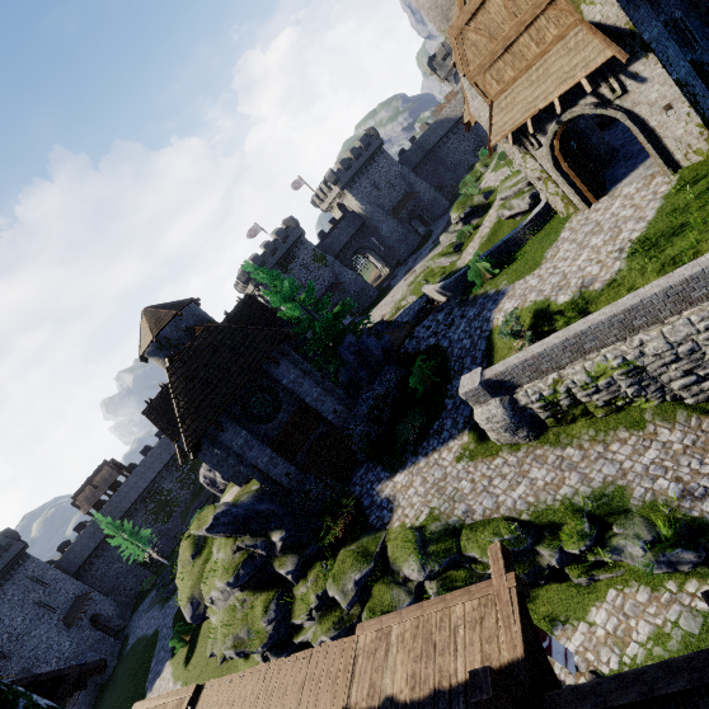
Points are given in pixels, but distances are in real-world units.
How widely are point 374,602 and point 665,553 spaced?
964 centimetres

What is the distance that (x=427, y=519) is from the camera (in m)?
15.7

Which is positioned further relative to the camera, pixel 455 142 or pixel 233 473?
pixel 455 142

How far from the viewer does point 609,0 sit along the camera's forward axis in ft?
37.0

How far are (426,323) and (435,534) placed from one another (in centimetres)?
1197

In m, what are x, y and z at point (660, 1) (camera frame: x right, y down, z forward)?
(9.31, -10.75, 12.02)

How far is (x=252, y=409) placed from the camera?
20159 mm

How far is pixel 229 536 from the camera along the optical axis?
2025 centimetres

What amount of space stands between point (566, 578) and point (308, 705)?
8.17 meters

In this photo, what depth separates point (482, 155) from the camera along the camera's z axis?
5478cm

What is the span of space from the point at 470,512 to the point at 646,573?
203 inches

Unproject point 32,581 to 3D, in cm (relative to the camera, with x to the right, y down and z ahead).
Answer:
(-3408, 2392, 4389)

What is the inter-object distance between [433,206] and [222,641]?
61.6m

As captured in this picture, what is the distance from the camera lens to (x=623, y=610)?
10.8 meters

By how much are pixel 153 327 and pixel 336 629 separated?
23.3m

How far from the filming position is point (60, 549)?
5510 cm

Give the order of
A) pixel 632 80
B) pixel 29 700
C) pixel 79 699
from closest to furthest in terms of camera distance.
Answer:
pixel 29 700
pixel 632 80
pixel 79 699

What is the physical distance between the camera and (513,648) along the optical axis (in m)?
6.27

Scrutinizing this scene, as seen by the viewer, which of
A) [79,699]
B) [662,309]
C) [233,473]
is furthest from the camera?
[79,699]

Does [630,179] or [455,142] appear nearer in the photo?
[630,179]

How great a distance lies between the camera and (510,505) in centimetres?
1389

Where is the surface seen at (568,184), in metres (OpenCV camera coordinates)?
(8.94, -7.11, 16.75)

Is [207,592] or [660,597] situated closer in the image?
[660,597]
